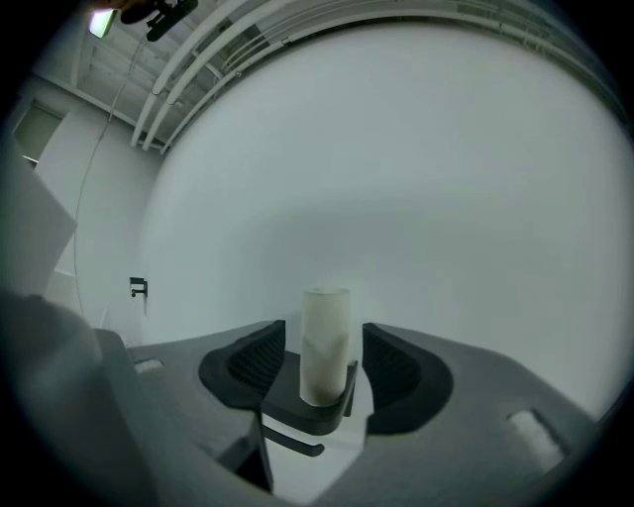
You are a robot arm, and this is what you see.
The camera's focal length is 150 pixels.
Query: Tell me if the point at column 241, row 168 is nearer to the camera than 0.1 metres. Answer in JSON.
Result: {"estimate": false}
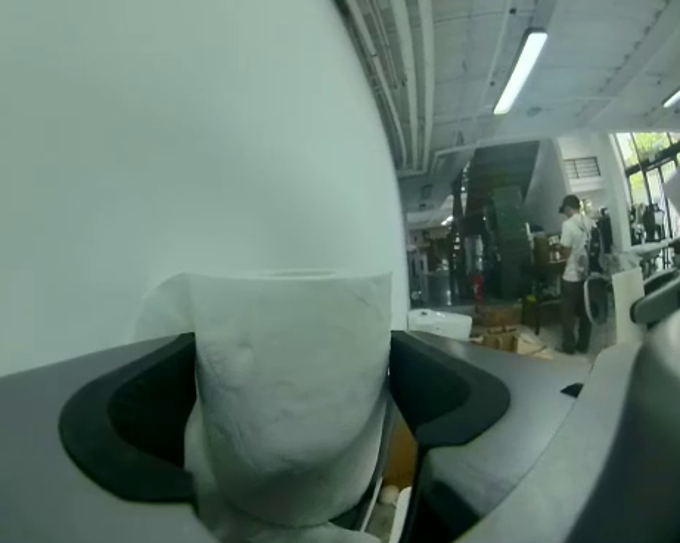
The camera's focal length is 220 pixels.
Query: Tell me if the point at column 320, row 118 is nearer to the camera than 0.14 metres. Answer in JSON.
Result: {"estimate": false}
